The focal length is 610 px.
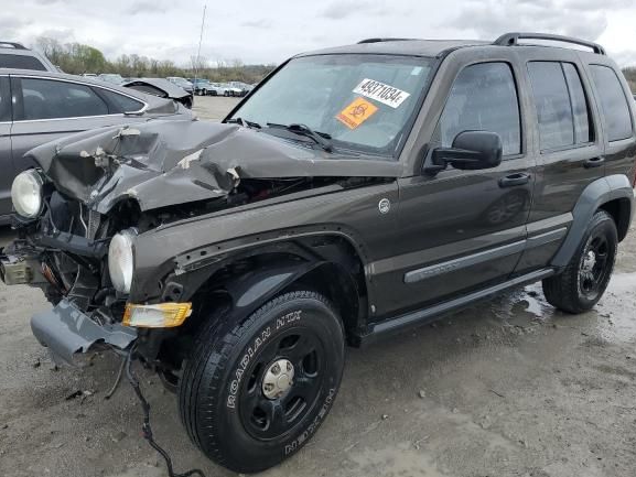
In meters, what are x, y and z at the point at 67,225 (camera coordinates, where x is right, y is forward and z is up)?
(-1.15, 2.78, 0.06)

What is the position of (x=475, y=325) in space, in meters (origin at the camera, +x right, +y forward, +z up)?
(1.14, 4.40, -0.63)

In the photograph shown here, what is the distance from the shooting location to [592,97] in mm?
4266

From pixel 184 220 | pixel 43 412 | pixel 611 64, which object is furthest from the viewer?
pixel 611 64

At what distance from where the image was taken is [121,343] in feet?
7.62

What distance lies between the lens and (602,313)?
15.8ft

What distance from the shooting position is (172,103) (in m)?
6.62

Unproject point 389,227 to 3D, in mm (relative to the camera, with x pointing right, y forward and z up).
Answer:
(348, 2949, 54)

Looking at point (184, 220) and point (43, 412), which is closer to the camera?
point (184, 220)

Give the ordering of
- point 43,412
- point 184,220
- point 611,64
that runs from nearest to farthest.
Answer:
point 184,220 < point 43,412 < point 611,64

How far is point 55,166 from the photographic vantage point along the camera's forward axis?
9.02 ft

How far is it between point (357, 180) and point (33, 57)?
24.9 feet

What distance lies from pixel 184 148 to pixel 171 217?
0.37 meters

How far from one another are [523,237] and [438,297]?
770 mm

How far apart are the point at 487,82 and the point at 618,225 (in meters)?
2.09

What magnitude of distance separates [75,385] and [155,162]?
153 centimetres

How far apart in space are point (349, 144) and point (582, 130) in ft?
6.43

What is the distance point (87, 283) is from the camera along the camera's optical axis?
2.67m

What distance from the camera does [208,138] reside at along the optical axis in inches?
104

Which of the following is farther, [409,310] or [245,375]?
[409,310]

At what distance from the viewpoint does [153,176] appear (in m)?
2.41

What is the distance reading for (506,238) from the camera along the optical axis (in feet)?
12.0
